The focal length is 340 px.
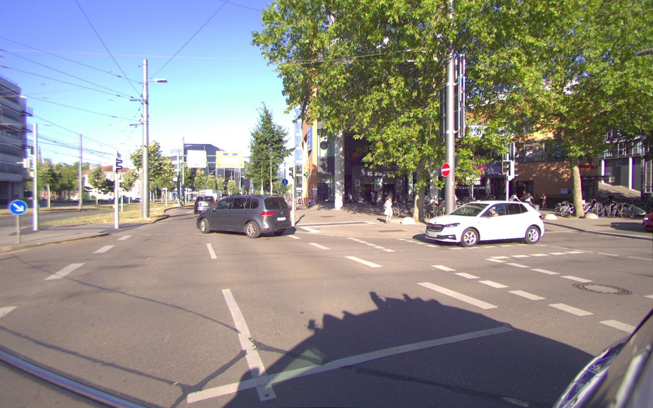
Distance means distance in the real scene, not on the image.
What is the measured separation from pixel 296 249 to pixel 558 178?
54.9m

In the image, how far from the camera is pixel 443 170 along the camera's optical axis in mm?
15070

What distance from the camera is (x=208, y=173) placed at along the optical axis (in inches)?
2903

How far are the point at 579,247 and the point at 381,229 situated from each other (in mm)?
7409

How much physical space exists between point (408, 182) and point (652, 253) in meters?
40.0

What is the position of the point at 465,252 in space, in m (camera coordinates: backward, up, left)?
(-9.22, -1.37, -3.91)

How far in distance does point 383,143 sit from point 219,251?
12.6m

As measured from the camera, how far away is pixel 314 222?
735 inches

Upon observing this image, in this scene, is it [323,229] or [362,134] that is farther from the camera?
[362,134]

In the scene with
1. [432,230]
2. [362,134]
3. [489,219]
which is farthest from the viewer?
[362,134]

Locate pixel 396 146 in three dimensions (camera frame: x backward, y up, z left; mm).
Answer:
(-19406, 2979, -4239)

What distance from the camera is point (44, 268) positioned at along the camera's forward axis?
6757 millimetres

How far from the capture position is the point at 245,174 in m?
46.1

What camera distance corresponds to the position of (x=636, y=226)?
55.5 feet

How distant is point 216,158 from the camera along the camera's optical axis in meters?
46.0

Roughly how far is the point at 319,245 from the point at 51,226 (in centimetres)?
1280

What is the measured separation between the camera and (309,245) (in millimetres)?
10323

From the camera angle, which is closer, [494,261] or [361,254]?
[494,261]

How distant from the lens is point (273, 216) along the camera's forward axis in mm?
12702

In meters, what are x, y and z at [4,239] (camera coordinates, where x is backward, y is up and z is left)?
(-10.15, -1.14, 9.54)

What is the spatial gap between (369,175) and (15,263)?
130 ft

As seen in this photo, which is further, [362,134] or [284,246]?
[362,134]

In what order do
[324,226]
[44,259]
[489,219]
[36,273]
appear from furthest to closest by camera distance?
[324,226]
[489,219]
[44,259]
[36,273]
